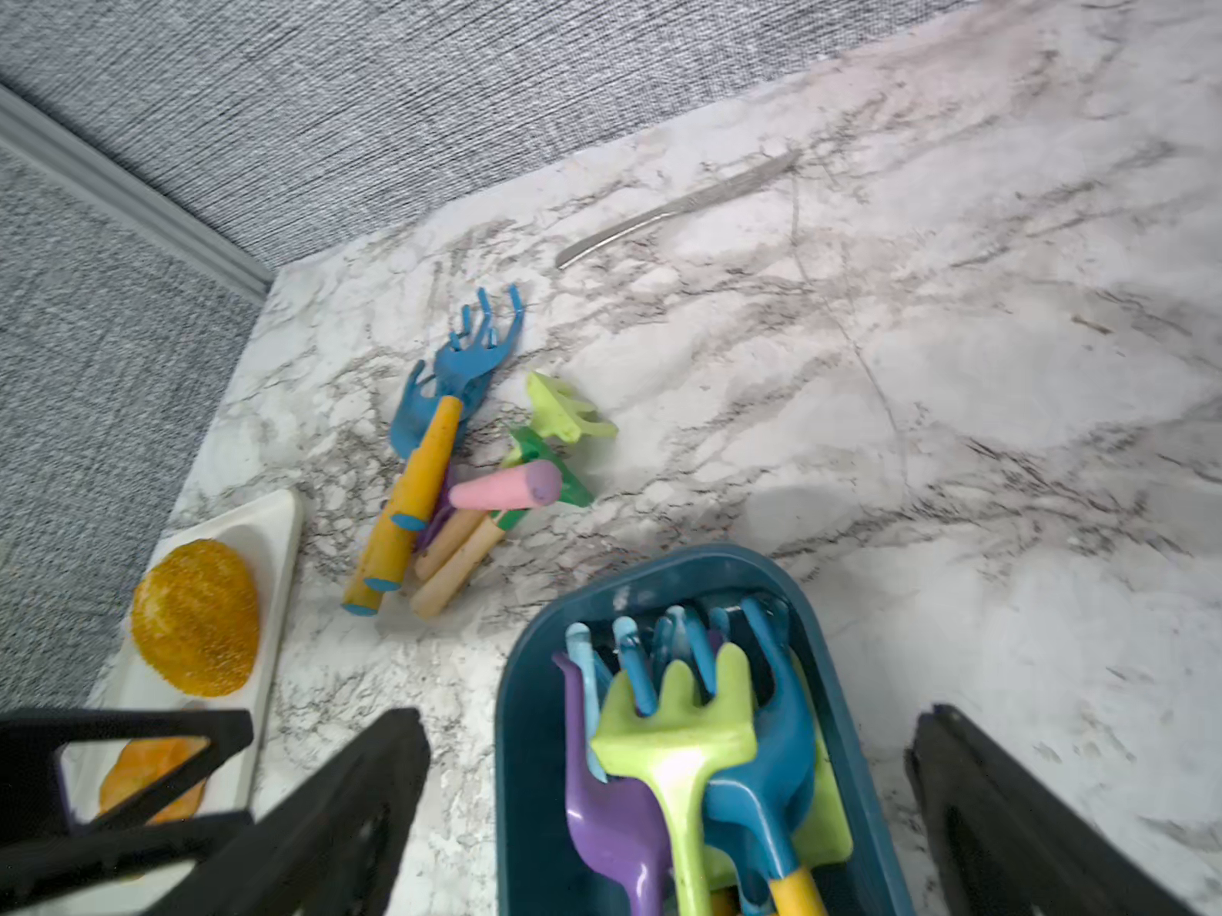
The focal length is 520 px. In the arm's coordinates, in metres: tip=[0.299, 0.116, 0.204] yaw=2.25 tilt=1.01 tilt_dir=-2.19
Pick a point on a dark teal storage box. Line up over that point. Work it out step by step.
Dark teal storage box: at (550, 890)
Spot straight below the gripper: (820, 744)
Gap right in the image ≈ -0.128 m
Gap up in the image ≈ -0.056 m
Image right, in the arm's axes = (cos(yaw), sin(yaw)) = (cos(2.25), sin(2.25)) = (-0.628, 0.778)
Image up, in the arm's axes = (-sin(yaw), cos(yaw)) = (-0.778, -0.628)
Move = gap right · image right + gap up · image up = -0.128 · (-0.628, 0.778) + (-0.056) · (-0.778, -0.628) = (0.124, -0.064) m
New position = tip + move = (0.299, 0.116) + (0.124, -0.064) = (0.423, 0.052) m
Length of the move = √(0.124² + (-0.064)²) = 0.140 m
Lined up to begin with (within 0.02 m)? 0.140 ≥ 0.02, so no
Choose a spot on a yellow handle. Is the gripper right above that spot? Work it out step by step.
Yellow handle: at (417, 492)
Spot straight below the gripper: (820, 744)
Gap right in the image ≈ -0.269 m
Gap up in the image ≈ 0.153 m
Image right, in the arm's axes = (cos(yaw), sin(yaw)) = (cos(2.25), sin(2.25)) = (-0.628, 0.778)
Image up, in the arm's axes = (-sin(yaw), cos(yaw)) = (-0.778, -0.628)
Move = gap right · image right + gap up · image up = -0.269 · (-0.628, 0.778) + 0.153 · (-0.778, -0.628) = (0.050, -0.305) m
New position = tip + move = (0.299, 0.116) + (0.050, -0.305) = (0.349, -0.189) m
Length of the move = √(0.050² + (-0.305)²) = 0.309 m
Lined up (within 0.02 m)? 0.309 ≥ 0.02, so no
